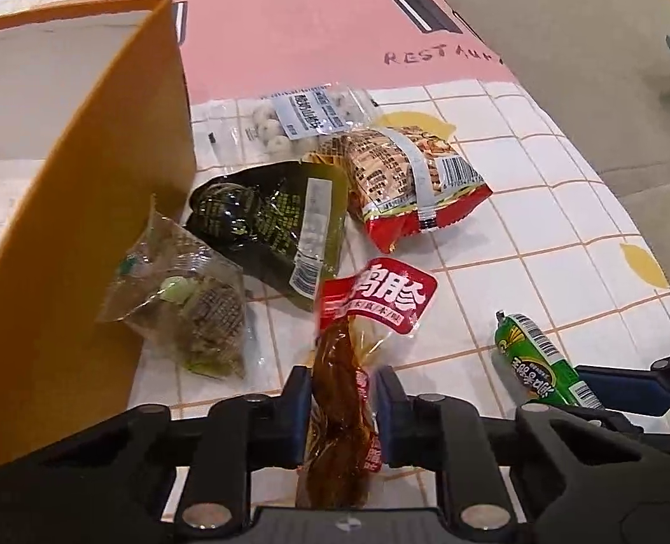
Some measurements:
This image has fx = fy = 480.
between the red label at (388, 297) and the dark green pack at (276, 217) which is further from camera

dark green pack

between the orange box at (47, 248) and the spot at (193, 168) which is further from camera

spot at (193, 168)

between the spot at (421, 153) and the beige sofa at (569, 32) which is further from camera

beige sofa at (569, 32)

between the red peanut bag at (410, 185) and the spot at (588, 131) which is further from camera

spot at (588, 131)

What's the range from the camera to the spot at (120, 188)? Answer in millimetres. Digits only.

169

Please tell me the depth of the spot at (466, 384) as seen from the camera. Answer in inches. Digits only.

8.4

